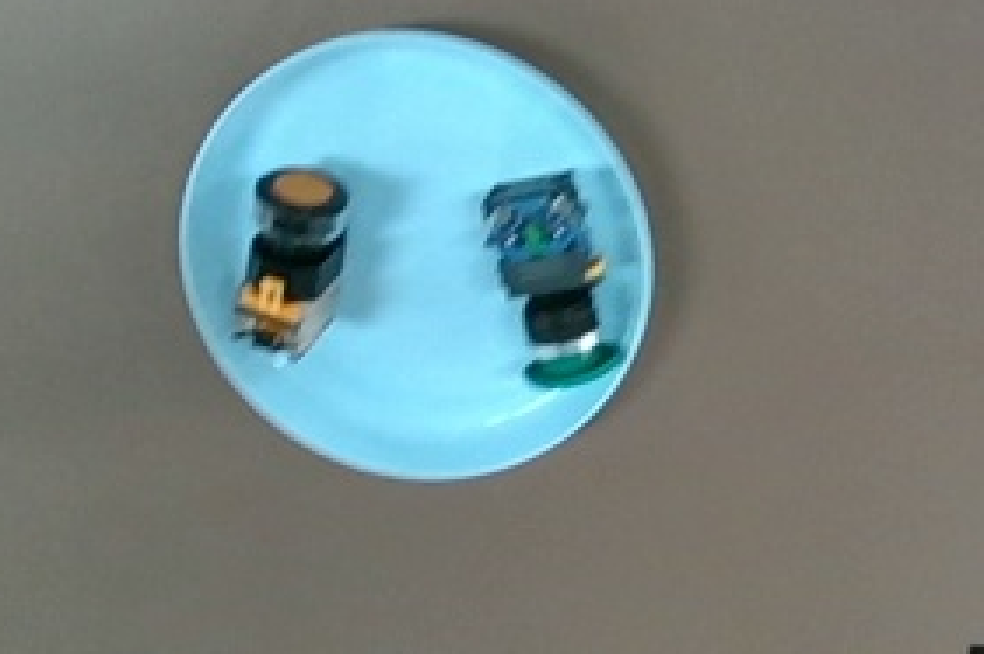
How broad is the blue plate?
About 18.5 cm.
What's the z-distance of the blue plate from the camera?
Close to 55.4 cm.
